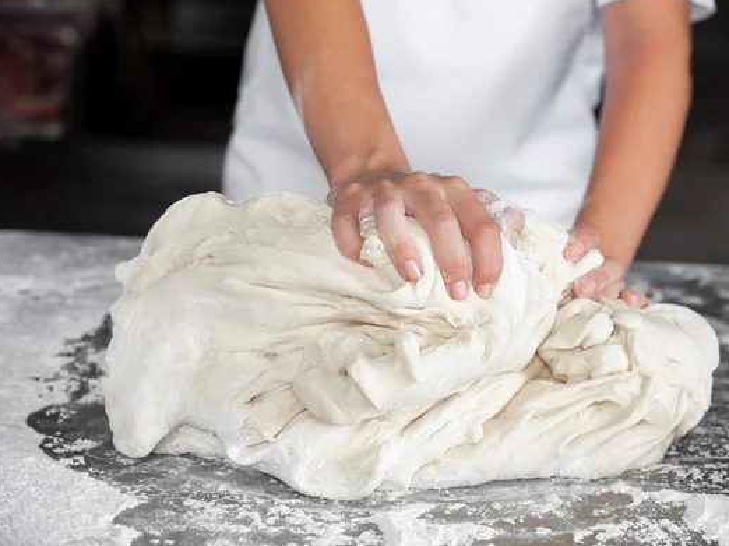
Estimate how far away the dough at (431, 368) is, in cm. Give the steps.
Edges: (110, 314), (718, 364)
Real span: about 37.5 cm
Span in the image = sqrt((718 - 110)^2 + (364 - 314)^2) = 610 px
Focal length: about 1740 px
Depth = focal length * real span / span in the image = 1740 * 37.5 / 610 = 107.0 cm
